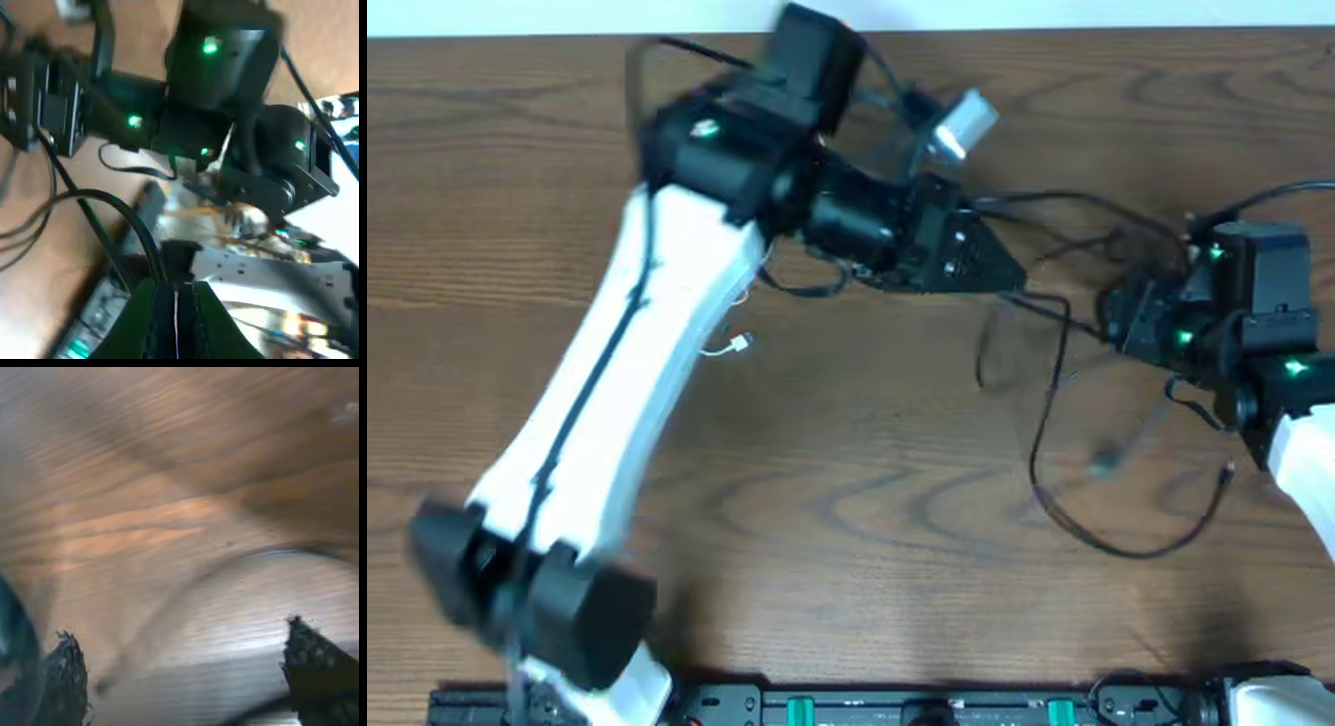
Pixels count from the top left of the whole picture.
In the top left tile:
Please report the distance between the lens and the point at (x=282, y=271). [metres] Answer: I'd say 0.402 m.
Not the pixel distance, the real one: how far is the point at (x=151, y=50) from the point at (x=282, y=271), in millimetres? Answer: Around 540 mm.
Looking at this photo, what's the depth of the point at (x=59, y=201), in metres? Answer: Estimated at 0.457 m.
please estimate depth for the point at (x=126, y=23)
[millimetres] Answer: Roughly 634 mm from the viewpoint.
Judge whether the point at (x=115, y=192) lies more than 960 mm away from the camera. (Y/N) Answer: N.
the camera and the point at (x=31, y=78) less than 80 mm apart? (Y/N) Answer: N.
